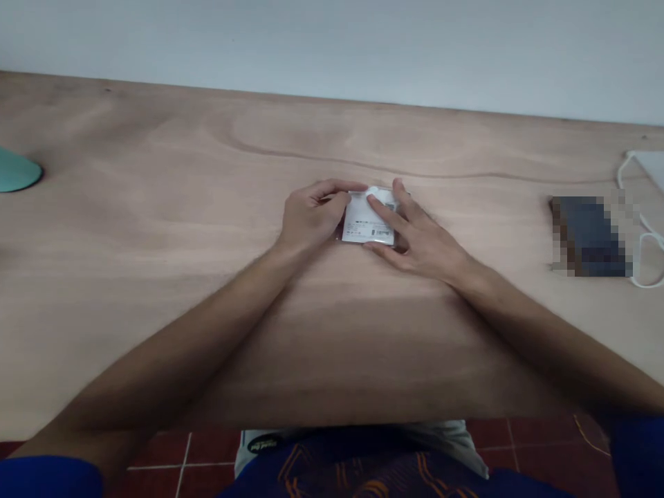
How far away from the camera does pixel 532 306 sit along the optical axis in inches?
8.45

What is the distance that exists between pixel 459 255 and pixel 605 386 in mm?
214

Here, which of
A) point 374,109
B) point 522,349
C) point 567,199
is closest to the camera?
point 522,349

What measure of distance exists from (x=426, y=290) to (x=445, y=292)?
0.026 meters

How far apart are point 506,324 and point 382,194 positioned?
0.797ft

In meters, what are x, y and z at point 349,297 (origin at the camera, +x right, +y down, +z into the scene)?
(0.022, 0.079, 0.263)

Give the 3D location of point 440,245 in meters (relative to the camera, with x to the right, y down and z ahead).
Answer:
(0.121, -0.005, 0.233)

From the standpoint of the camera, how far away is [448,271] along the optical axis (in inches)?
9.30

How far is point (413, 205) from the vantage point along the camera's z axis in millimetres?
251

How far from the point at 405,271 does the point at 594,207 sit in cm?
34.2

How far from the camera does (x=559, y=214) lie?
304 millimetres

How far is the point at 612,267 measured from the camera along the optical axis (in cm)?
26.1

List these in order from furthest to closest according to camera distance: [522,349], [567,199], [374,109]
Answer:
[374,109] → [567,199] → [522,349]

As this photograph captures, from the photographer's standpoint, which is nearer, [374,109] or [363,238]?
[363,238]

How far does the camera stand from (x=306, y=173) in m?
0.324

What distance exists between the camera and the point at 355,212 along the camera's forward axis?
0.895 ft

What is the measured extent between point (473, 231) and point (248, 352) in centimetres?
34.6

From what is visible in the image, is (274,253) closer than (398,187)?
Yes

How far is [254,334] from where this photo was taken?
24.7cm

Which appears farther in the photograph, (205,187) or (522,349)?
(205,187)

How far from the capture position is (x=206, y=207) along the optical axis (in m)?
0.305

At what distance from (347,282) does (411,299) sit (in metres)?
0.085

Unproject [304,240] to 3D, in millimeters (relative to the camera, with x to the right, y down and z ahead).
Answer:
(-28, -11, 228)
